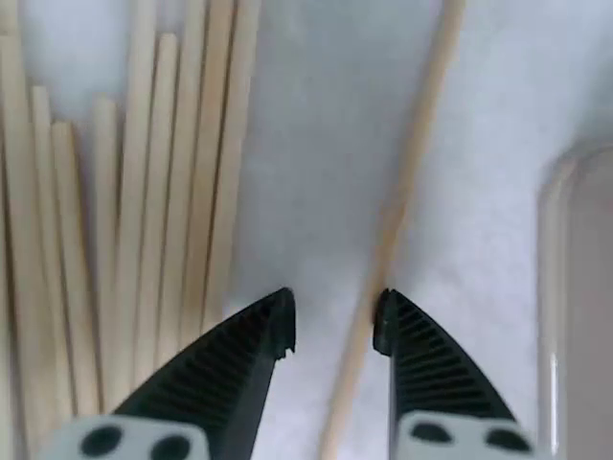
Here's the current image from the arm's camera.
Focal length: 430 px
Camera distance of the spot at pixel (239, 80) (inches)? It's roughly 4.9in from the lens.
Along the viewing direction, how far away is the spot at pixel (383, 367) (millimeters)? 150mm or so.
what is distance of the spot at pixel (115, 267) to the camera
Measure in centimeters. About 13.6cm.
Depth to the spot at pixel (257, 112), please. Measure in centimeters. Maybe 12.8cm.
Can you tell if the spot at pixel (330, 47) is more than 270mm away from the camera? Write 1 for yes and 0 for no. 0
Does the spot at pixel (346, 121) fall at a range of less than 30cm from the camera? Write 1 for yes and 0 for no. 1
